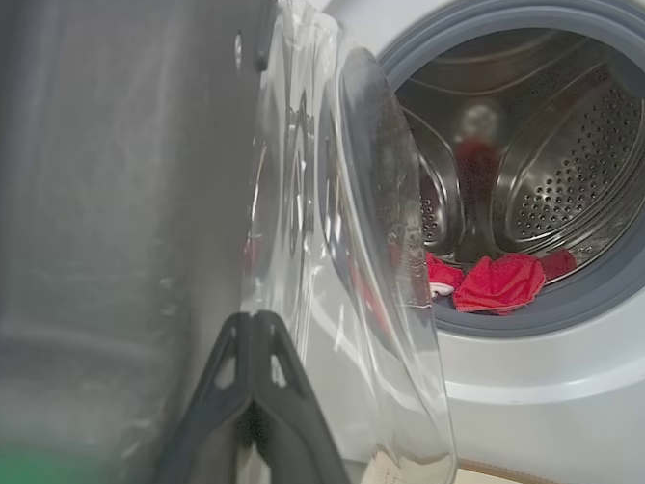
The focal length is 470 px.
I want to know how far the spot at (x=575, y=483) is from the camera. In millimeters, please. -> 558 mm
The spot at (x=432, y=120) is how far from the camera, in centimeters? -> 76.2 cm
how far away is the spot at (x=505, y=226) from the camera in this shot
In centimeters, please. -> 78.2 cm
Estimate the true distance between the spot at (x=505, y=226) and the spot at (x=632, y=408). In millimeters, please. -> 338 mm
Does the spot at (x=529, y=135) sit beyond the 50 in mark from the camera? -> no
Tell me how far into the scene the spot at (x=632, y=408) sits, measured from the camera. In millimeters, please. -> 504 mm
